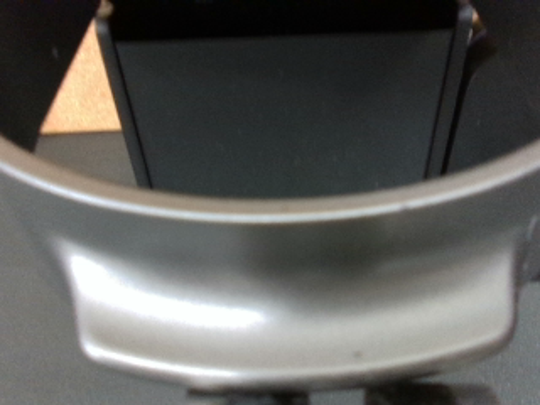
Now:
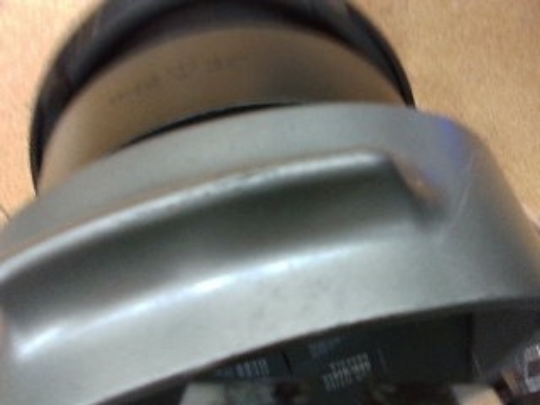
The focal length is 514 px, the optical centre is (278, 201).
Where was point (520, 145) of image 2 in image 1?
out of view
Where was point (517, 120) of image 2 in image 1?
out of view
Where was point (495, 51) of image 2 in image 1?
out of view
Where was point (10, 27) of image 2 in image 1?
out of view
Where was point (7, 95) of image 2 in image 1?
out of view
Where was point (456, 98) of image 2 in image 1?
out of view
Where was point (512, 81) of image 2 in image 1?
out of view
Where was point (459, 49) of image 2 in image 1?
out of view
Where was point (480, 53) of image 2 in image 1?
out of view
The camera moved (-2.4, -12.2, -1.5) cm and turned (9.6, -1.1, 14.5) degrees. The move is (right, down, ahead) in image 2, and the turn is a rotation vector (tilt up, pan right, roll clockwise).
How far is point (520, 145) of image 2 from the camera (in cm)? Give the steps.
Match in image 1: out of view, so can't triangulate
Depth by eye ≈ 49.7 cm
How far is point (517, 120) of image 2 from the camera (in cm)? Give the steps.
Match in image 1: out of view, so can't triangulate
Depth by eye ≈ 48.3 cm
